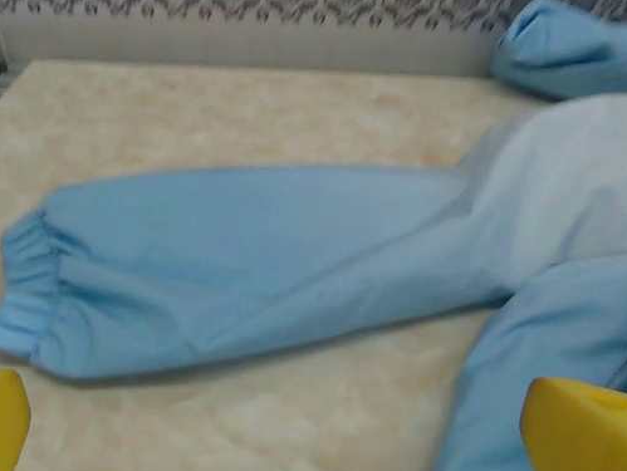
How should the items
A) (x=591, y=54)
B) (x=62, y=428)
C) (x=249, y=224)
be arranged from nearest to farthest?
(x=62, y=428)
(x=249, y=224)
(x=591, y=54)

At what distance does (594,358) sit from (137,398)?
217mm

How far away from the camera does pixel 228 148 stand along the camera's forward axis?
15.67 inches

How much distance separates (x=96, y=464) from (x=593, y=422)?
204mm

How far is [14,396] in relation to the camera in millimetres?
88

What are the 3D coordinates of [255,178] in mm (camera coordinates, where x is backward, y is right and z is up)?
(-323, -38, 37)

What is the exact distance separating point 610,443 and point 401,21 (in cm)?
51.8

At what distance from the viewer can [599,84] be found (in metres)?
0.467

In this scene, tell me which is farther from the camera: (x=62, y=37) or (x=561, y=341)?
(x=62, y=37)

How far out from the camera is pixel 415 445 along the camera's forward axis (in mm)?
235

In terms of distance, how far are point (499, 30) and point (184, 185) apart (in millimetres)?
408

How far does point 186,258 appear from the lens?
0.260 meters

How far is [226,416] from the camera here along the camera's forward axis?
0.234 meters

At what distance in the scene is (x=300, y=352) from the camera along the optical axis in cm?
26.3

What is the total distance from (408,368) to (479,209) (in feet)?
0.312

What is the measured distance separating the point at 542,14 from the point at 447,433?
41.7cm

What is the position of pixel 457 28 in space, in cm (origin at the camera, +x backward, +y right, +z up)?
(-53.2, 15.3, 22.1)

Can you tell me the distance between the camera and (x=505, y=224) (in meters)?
0.284

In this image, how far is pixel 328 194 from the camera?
12.33 inches

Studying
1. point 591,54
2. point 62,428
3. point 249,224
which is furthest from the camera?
point 591,54

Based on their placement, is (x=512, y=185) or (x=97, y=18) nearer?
(x=512, y=185)

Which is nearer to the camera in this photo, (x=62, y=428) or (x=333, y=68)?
(x=62, y=428)

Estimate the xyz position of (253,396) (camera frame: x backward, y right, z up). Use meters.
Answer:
(-0.243, -0.030, -0.079)
